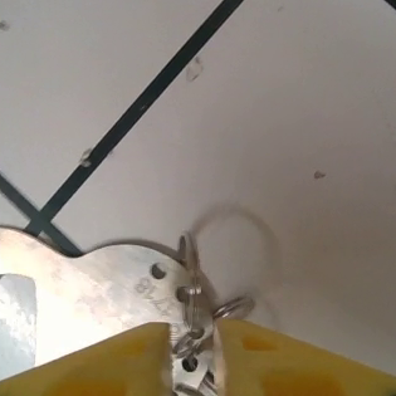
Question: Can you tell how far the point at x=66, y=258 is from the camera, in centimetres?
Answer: 13.0 cm.

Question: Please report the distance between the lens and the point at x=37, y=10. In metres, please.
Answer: 0.124 m.

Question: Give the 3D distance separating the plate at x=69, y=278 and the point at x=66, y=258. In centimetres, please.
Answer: 0.5 cm.

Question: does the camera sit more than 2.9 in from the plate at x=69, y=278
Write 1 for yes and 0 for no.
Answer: 1

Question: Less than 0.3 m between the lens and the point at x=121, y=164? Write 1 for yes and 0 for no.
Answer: 1

